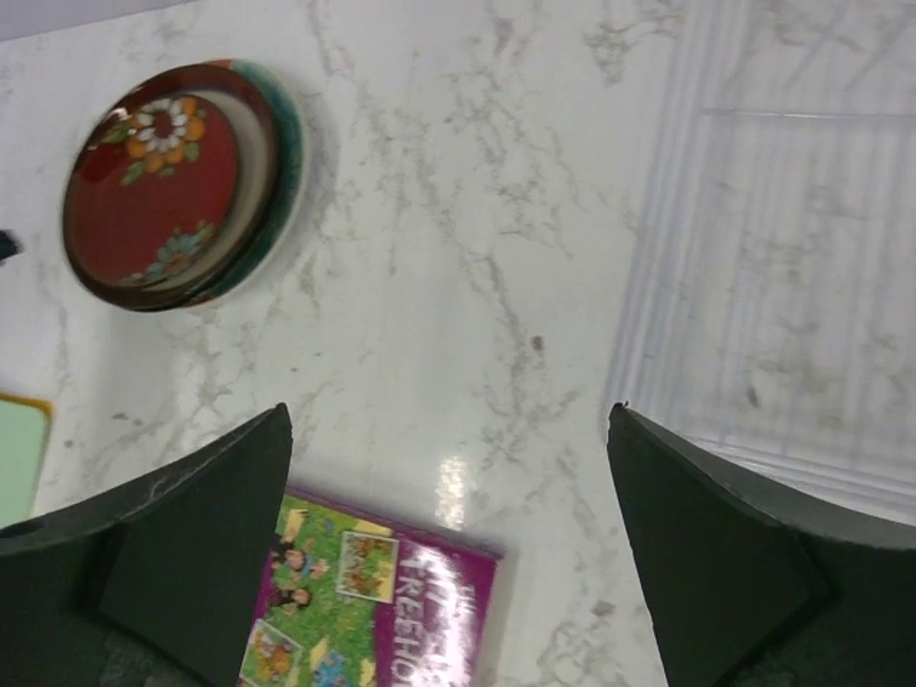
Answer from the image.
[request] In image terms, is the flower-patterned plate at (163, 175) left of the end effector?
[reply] yes
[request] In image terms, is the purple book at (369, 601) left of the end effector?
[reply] yes
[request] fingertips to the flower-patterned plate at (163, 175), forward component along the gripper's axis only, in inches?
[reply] 11.8 inches
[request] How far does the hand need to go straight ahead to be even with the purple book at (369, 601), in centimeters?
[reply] 2.3 centimeters
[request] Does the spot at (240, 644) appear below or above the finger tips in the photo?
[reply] below
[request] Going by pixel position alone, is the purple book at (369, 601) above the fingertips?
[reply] no
